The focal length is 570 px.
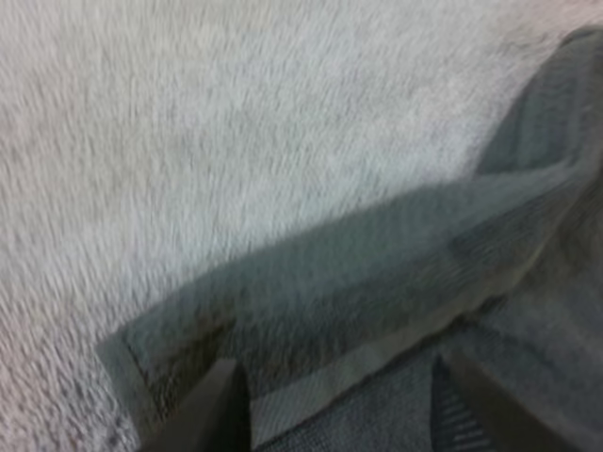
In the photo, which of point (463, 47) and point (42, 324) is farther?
point (463, 47)

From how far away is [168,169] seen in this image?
7.29 inches

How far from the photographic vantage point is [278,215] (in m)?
0.194

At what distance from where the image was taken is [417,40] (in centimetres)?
22.5

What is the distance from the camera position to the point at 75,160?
0.577 feet

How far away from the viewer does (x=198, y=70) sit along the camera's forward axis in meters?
0.192

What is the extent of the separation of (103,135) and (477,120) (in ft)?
0.462

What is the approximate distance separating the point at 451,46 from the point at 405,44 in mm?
21

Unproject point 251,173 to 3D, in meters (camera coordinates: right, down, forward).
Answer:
(-0.021, -0.021, 0.194)

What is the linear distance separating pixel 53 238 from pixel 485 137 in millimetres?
153

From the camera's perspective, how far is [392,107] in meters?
0.217

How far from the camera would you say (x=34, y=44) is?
0.175 m

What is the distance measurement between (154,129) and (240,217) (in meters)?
0.039

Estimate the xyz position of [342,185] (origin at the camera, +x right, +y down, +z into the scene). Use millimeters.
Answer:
(10, -18, 206)

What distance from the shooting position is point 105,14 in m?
0.182

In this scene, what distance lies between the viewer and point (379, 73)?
0.711 ft

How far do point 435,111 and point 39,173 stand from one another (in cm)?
14.2

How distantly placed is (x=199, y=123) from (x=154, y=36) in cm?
3.1

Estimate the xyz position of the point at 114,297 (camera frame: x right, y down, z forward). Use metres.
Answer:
(-0.060, 0.018, 0.174)
